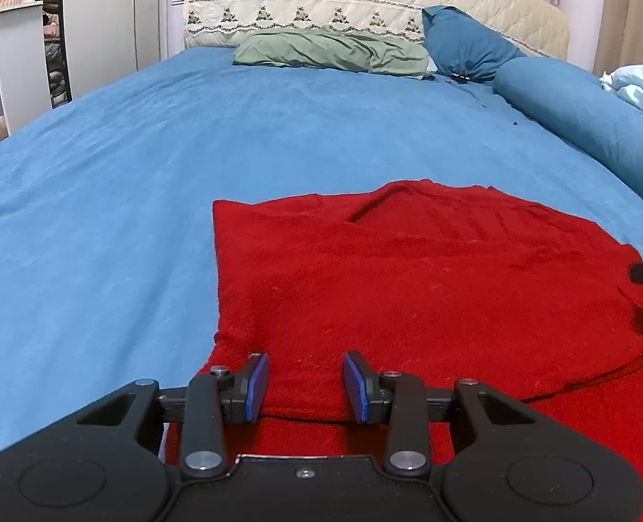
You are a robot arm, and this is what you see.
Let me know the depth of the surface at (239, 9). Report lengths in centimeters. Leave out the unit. 120.6
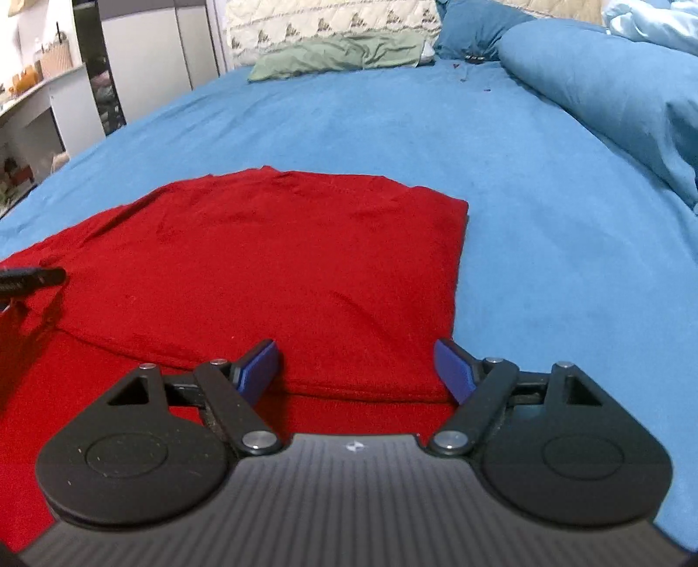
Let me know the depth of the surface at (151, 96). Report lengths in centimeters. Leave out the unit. 109.4
